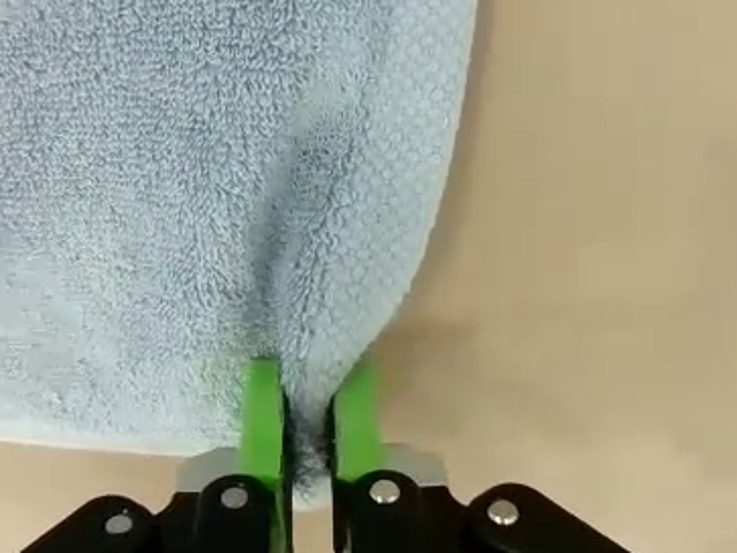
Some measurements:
Prompt: What distance is point (88, 21) from the camera at? Use centimeters.
Response: 12.8

Prompt: distance camera point (721, 96)
Use centimeters.
Response: 13.6

Prompt: From this vantage point, how far off is point (356, 212)? Use centimeters.
Response: 14.0

Prompt: does point (238, 330) exceed 8.5 cm in distance from the camera
Yes or no?
Response: Yes.

Prompt: How far is point (597, 104) to point (721, 96)? Use centimeters.
Response: 2.8

Prompt: If I drew a straight line from point (394, 62) to point (238, 330), how long would it be? Use centimeters.
Response: 6.5

Prompt: Point (597, 104) — depth? Use centimeters.
Response: 13.7

